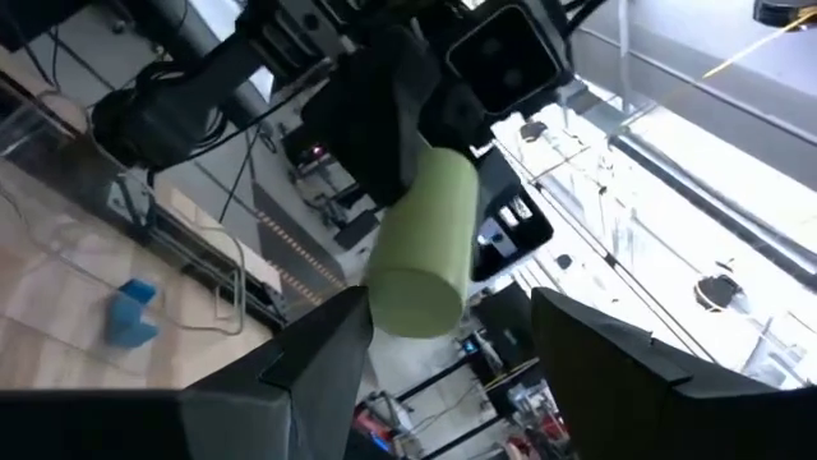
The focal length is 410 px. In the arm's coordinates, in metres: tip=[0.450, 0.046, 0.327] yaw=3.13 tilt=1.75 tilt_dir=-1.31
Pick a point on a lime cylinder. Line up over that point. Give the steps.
Lime cylinder: at (418, 272)
Where the gripper would land: (451, 305)
Gap right in the picture: about -0.013 m
Gap up in the picture: about -0.002 m
Picture right, in the arm's axes = (cos(yaw), sin(yaw)) = (cos(3.13), sin(3.13)) = (-1.000, 0.012)
Picture up, in the arm's axes = (-sin(yaw), cos(yaw)) = (-0.012, -1.000)
Move = gap right * picture right + gap up * picture up = -0.013 * (-1.000, 0.012) + (-0.002) * (-0.012, -1.000) = (0.013, 0.002) m
Target = tip + move = (0.450, 0.046) + (0.013, 0.002) = (0.463, 0.048) m
Length of the move = sqrt(0.013^2 + 0.002^2) = 0.013 m
Lined up before moving (within 0.02 m)? 0.013 < 0.02, so yes
